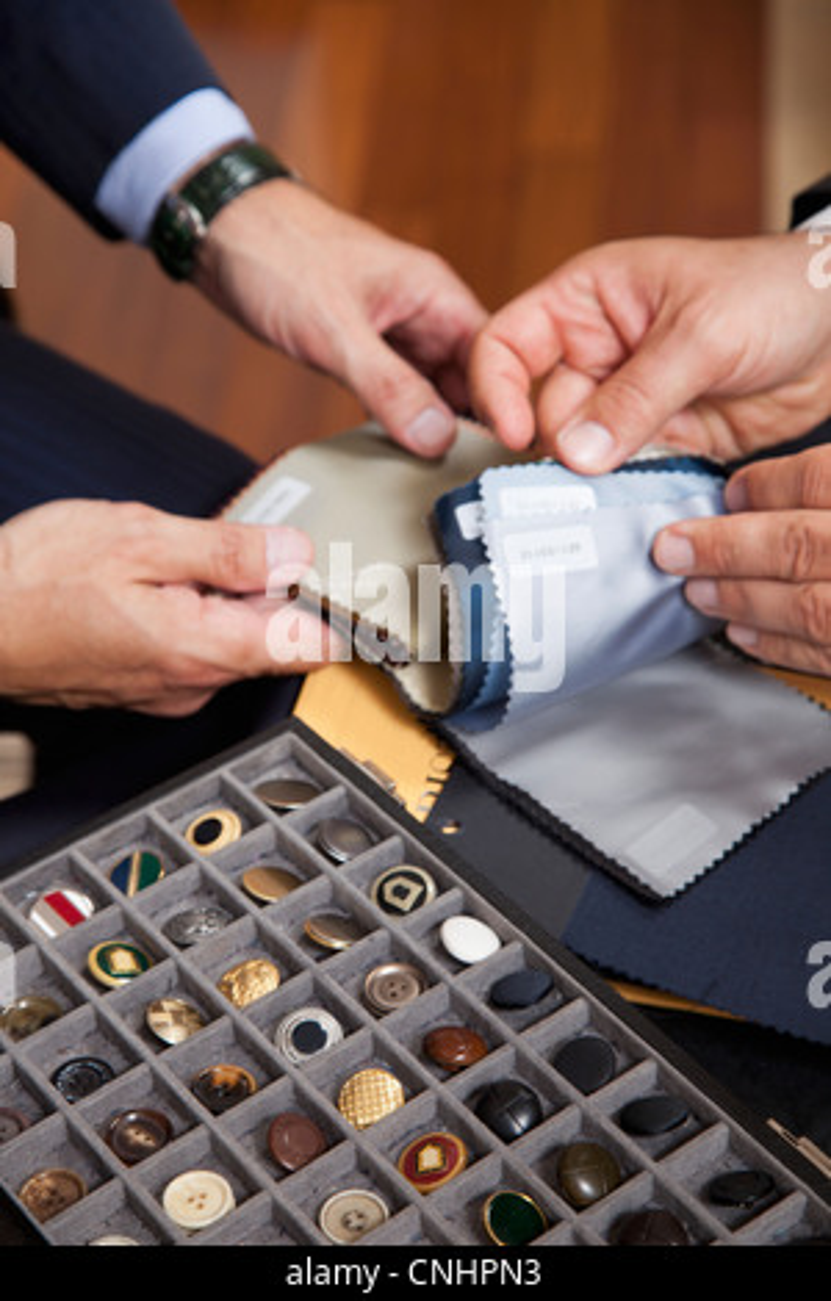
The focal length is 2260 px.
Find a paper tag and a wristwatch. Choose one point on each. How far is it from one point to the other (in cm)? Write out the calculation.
Paper tag: at (552, 549), depth ≈ 81.3 cm
Wristwatch: at (209, 203), depth ≈ 101.5 cm
Gap in the image plane ≈ 21.8 cm
Depth gap = 101.5 - 81.3 = 20.2 cm
Total distance = √(gap in the image plane² + depth gap²) = √(21.8² + 20.2²) = 29.7 cm
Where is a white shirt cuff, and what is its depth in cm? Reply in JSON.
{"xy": [167, 159], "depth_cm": 101.6}
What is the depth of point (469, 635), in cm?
79.9
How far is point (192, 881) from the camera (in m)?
0.750
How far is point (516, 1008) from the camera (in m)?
0.718
